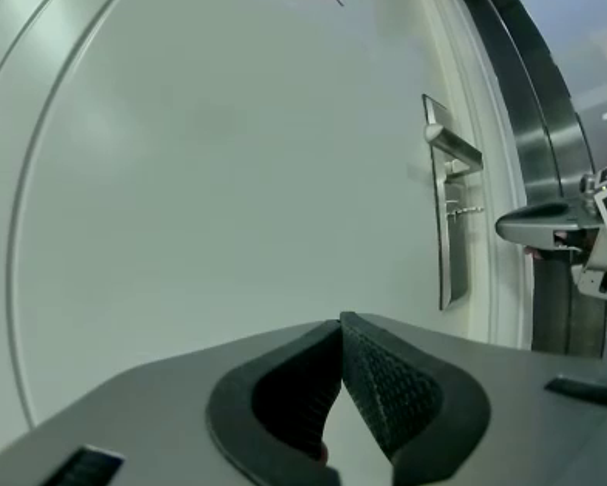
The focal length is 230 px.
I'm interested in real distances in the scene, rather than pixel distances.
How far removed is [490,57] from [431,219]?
27.83 inches

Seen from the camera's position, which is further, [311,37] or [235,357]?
[311,37]

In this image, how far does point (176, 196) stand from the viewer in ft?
0.529

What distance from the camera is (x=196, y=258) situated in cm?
16.7

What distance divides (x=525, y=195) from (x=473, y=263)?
0.344 metres

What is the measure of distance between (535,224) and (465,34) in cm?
50.8

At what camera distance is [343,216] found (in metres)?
0.222

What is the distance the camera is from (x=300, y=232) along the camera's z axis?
0.662 feet

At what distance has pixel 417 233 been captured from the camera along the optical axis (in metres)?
0.267

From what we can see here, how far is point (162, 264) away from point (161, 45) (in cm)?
18.7

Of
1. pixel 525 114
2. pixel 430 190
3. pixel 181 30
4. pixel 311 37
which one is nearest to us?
pixel 181 30

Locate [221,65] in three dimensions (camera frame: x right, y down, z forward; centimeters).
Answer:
(-8.0, -15.7, 17.2)

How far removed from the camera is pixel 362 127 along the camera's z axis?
23.7cm

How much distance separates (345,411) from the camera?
8.39 inches

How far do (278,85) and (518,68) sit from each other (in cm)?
76.6

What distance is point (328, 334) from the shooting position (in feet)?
0.324

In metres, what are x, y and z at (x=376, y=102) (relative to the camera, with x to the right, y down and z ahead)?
(0.089, -0.177, 0.250)

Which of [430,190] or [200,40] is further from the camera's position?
[430,190]

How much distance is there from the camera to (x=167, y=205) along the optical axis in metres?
0.158

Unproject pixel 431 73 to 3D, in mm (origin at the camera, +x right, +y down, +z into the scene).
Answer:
(232, -311, 317)

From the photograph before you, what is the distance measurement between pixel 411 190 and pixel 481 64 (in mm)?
414

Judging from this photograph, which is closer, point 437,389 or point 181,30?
point 437,389

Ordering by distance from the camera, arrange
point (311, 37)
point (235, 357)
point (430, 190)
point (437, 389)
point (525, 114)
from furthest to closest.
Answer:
point (525, 114) → point (430, 190) → point (311, 37) → point (235, 357) → point (437, 389)
